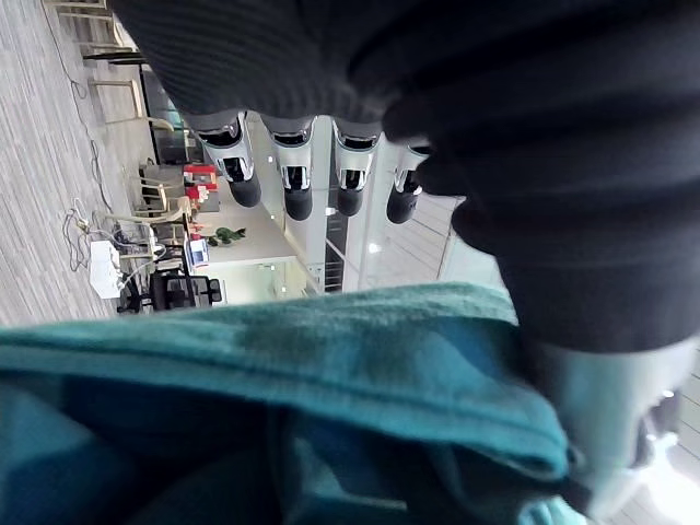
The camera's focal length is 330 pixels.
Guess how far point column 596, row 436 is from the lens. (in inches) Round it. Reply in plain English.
Point column 596, row 436 sits about 3 inches away.
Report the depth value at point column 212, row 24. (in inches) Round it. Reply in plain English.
Point column 212, row 24 sits about 3 inches away.
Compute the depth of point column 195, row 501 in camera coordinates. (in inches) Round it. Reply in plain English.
Somewhere near 3 inches.
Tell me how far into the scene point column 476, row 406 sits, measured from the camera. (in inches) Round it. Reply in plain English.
It's about 3 inches away.
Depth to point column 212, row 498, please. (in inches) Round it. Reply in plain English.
Maybe 3 inches.
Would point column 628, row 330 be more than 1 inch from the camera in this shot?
yes
